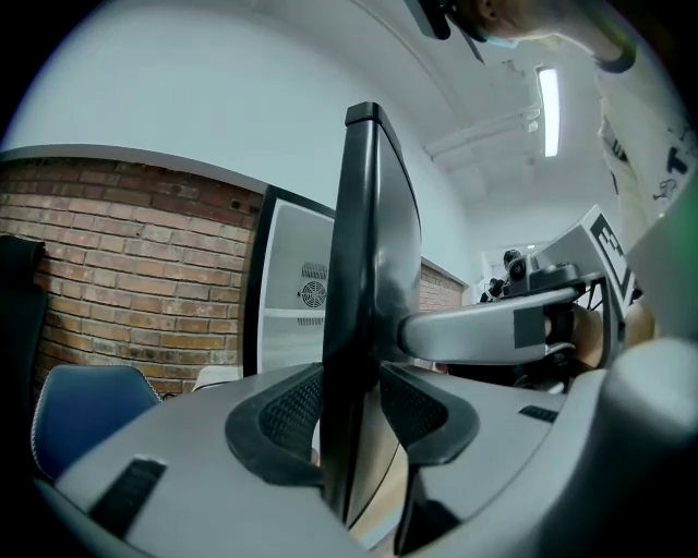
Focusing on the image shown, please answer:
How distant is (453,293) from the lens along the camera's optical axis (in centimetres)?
220.5

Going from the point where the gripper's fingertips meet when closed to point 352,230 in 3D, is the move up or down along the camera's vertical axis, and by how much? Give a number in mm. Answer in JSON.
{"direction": "up", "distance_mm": 89}

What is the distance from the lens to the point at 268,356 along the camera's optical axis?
1.373 feet

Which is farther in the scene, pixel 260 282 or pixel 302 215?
pixel 302 215

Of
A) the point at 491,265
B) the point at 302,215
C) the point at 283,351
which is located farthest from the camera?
the point at 491,265

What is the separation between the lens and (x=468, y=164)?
5.750 ft

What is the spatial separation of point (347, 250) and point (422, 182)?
5.467ft

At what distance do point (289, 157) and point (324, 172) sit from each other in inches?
6.62

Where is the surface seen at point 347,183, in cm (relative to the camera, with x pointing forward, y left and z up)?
(11.5, 0.3, 7.6)

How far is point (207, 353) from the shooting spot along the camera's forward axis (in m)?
0.463

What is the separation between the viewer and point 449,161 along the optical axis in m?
1.802

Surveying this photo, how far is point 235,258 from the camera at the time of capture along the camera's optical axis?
54.9 cm

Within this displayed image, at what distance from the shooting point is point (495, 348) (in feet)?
0.204

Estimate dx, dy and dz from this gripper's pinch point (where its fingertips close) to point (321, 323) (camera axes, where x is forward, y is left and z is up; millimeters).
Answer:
(425, 108, -82)

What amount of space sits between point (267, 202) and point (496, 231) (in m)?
3.301

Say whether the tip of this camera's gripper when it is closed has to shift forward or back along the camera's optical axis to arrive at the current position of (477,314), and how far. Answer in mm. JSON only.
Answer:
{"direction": "back", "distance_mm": 41}

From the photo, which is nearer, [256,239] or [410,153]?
[256,239]

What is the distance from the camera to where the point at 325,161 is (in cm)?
65.6

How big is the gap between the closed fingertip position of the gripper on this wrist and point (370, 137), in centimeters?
17.9

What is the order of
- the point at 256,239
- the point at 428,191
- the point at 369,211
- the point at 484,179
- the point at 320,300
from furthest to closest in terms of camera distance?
the point at 484,179, the point at 428,191, the point at 320,300, the point at 256,239, the point at 369,211

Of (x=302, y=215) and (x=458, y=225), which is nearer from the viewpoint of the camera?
(x=302, y=215)

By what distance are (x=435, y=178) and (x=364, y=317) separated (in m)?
2.163

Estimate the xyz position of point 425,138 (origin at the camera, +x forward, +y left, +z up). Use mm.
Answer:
(1372, -814, 1572)

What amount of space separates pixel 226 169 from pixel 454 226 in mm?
2347

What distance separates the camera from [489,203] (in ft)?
7.319

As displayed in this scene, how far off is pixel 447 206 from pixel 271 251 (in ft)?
7.321

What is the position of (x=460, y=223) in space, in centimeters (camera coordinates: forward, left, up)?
(217.4, -167.0, 89.6)
